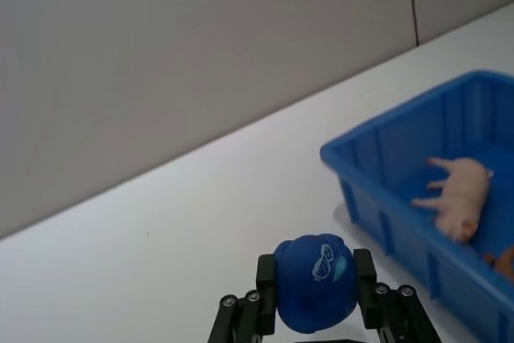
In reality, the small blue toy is 3.5 centimetres wide.
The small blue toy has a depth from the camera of 15.3 centimetres.
